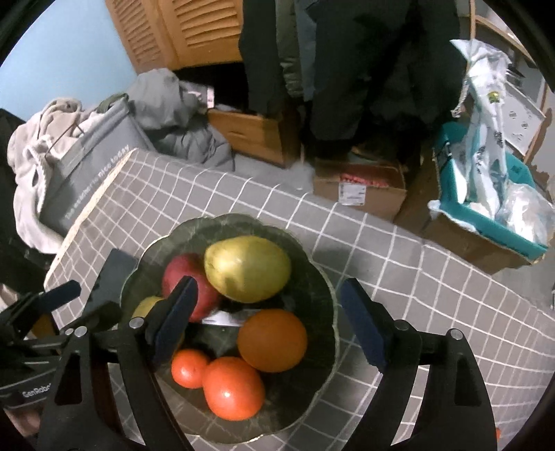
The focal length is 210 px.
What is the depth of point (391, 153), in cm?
61.2
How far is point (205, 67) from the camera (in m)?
0.68
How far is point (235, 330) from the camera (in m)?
0.22
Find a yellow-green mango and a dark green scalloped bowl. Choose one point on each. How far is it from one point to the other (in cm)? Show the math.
Yellow-green mango: at (248, 267), depth: about 17.5 cm
Dark green scalloped bowl: at (322, 298), depth: about 18.2 cm
Difference in the image plane: about 7.3 cm
Depth difference = 18.2 - 17.5 = 0.7 cm
Total distance = sqrt(difference in the image plane^2 + depth difference^2) = sqrt(7.3^2 + 0.7^2) = 7.3 cm
